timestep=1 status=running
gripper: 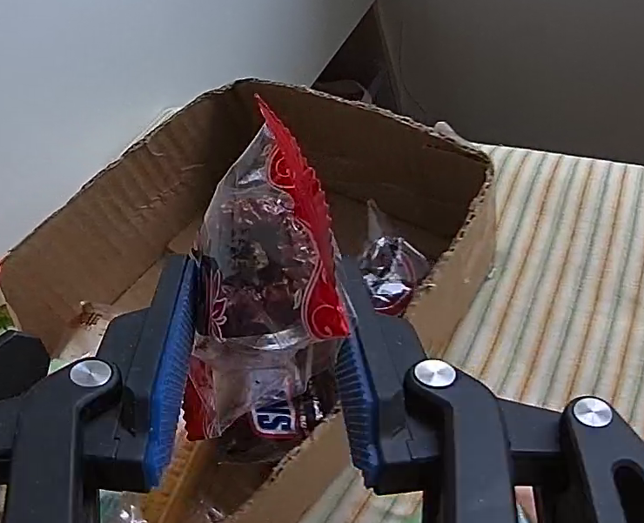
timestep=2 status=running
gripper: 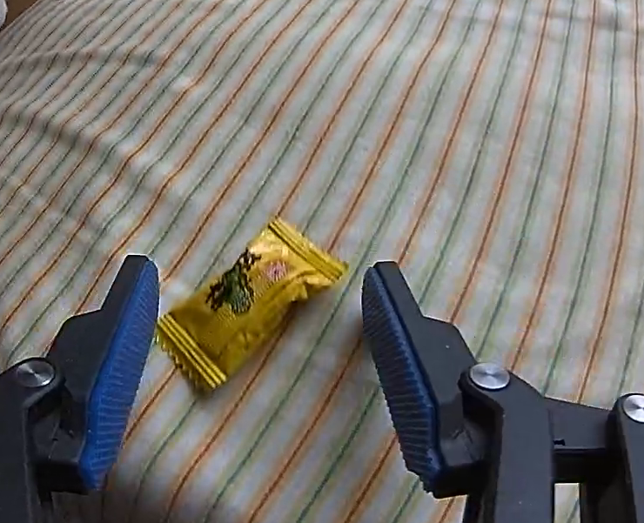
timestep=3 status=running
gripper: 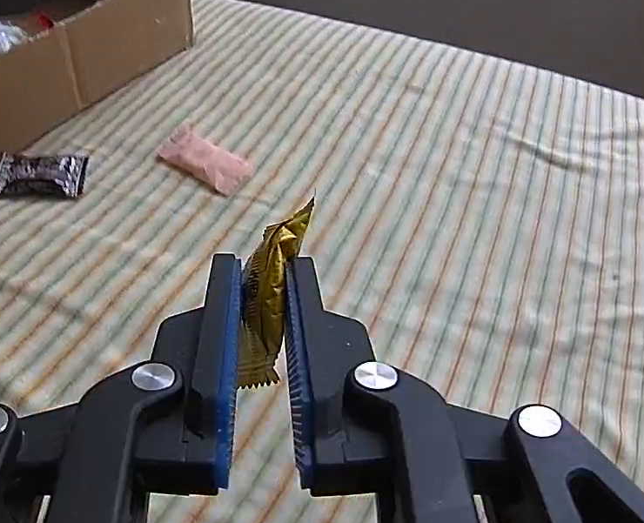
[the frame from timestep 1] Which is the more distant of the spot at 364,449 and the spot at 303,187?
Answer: The spot at 303,187.
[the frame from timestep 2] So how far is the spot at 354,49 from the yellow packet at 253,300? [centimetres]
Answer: 10.0 cm.
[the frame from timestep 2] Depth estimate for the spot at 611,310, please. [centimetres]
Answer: 12.5 cm.
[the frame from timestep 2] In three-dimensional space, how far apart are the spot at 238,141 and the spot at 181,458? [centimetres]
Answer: 10.0 cm.
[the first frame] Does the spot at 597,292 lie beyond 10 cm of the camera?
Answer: Yes.
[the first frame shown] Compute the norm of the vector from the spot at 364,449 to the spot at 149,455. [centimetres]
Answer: 3.2 cm.
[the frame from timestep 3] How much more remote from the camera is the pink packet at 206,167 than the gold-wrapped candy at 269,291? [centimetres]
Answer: 14.1 cm.
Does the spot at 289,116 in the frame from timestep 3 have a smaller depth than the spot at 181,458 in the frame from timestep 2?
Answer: No.
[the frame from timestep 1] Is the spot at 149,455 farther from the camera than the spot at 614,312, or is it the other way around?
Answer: The spot at 614,312.
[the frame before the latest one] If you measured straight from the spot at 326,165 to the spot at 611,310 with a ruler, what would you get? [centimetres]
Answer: 9.3 cm.
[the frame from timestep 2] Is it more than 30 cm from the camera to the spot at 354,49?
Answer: No.
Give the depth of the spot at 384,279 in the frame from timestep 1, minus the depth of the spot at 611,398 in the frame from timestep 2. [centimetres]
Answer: 9.3 cm.
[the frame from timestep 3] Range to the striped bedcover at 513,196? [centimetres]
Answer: 26.0 cm.
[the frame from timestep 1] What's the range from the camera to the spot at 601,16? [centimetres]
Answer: 55.6 cm.
